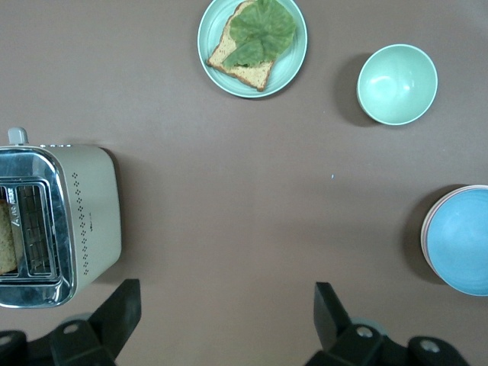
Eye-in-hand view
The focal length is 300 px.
1. Which side edge of the image is the toaster not nearer to than the leaf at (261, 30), right or left?
right
2. Which direction, right or left as seen in the image, should the leaf be nudged to get it farther from the toaster?
right
